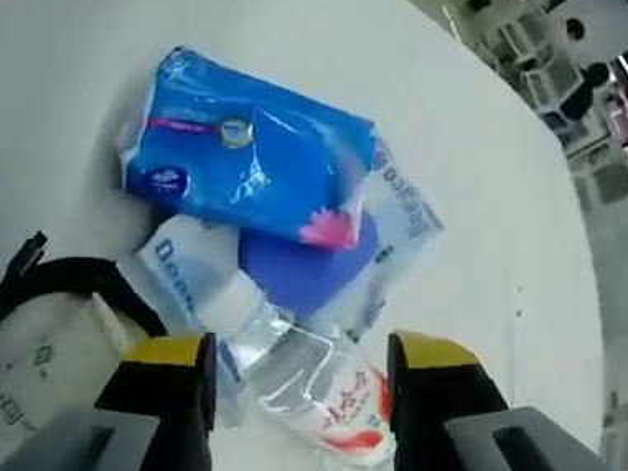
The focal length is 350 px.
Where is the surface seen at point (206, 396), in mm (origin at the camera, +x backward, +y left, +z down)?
(-86, 28, 45)

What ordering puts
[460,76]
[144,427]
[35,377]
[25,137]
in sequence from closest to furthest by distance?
[144,427] → [35,377] → [25,137] → [460,76]

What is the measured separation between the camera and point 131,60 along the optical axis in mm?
193

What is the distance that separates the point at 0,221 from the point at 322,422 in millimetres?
191

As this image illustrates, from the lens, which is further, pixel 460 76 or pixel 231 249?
pixel 460 76

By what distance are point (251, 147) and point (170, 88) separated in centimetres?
5.0

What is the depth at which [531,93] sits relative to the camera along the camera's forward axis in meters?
2.402

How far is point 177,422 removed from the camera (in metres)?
0.067

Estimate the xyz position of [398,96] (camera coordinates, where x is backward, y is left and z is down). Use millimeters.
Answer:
(-358, -95, -151)

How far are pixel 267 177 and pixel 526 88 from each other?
319.6cm

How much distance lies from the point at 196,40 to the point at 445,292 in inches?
11.99

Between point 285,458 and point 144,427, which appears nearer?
point 144,427

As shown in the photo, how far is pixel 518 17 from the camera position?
2552 millimetres

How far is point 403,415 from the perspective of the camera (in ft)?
0.259

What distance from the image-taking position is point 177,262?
0.516 ft

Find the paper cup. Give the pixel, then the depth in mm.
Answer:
(50,381), 126 mm

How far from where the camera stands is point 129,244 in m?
0.170

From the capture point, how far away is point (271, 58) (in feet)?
0.875
